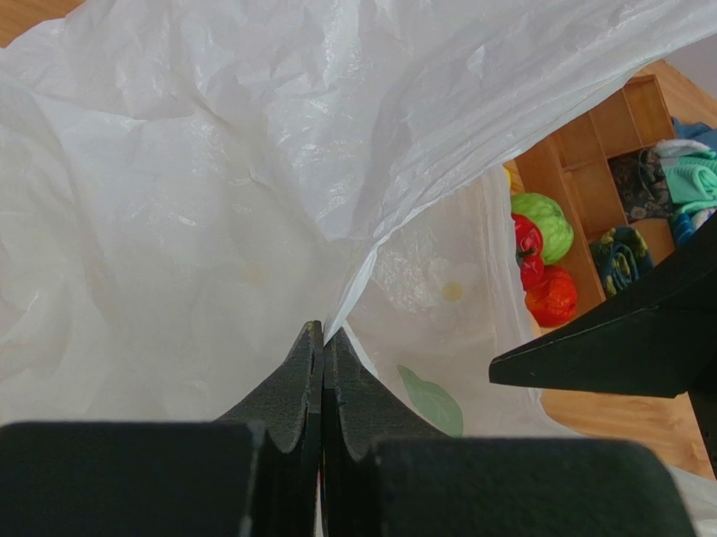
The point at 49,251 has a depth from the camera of 23.2 cm.
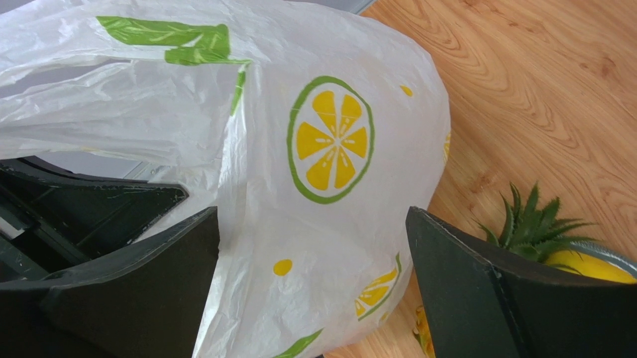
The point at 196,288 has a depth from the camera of 11.9 cm.
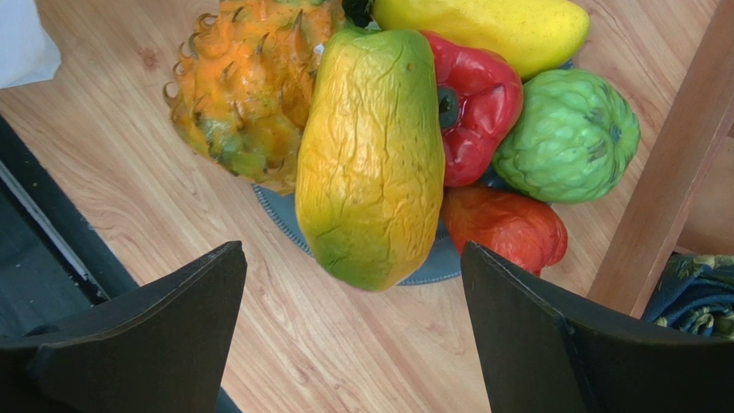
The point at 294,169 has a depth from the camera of 20.3 cm.
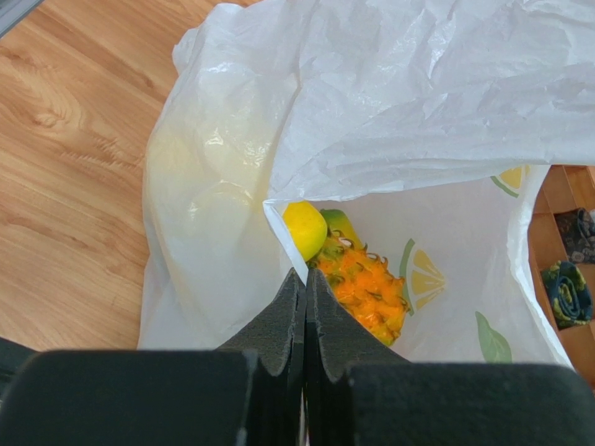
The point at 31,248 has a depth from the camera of 31.7 cm.
